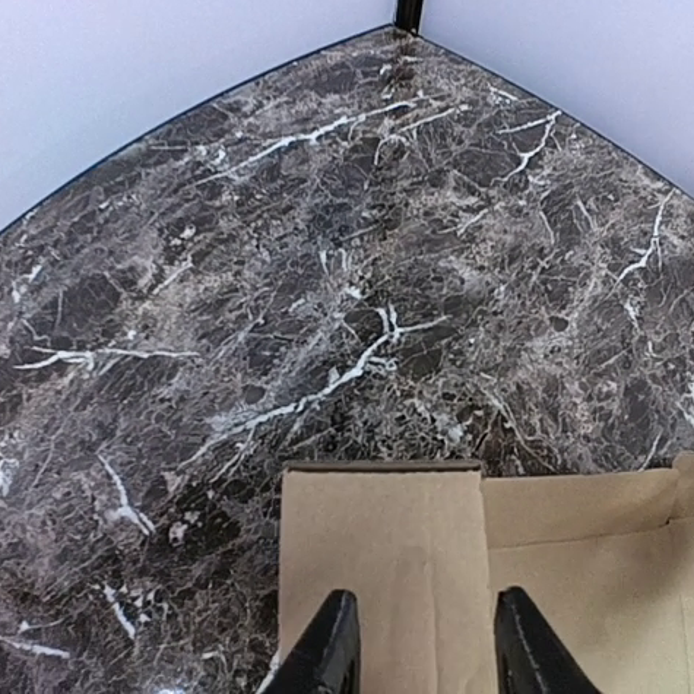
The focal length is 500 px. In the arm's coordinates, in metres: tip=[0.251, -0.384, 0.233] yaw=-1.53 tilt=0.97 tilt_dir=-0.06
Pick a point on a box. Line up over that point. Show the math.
Box: pixel (636, 576)
Going straight down, the gripper lands at: (412, 613)
Offset right in the image ≈ 0.178 m
Offset up in the image ≈ 0.017 m
Image right, in the arm's axes = (cos(yaw), sin(yaw)) = (cos(-1.53), sin(-1.53)) = (0.041, -0.999)
Image up, in the arm's axes = (-sin(yaw), cos(yaw)) = (0.999, 0.041)
Move = offset right * image right + offset up * image up = 0.178 * (0.041, -0.999) + 0.017 * (0.999, 0.041) = (0.024, -0.177) m
New position = tip + move = (0.251, -0.384) + (0.024, -0.177) = (0.275, -0.561) m
Length of the move = sqrt(0.024^2 + (-0.177)^2) = 0.179 m
Lined up already (within 0.02 m)? 0.179 >= 0.02, so no
